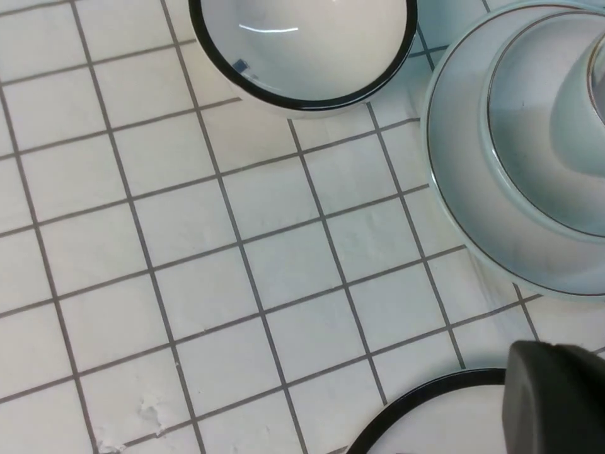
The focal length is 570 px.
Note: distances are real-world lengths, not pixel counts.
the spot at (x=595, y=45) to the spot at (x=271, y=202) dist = 176 millimeters
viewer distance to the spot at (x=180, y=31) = 325 millimeters
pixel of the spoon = No spoon in this image
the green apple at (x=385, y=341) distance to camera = Not in view
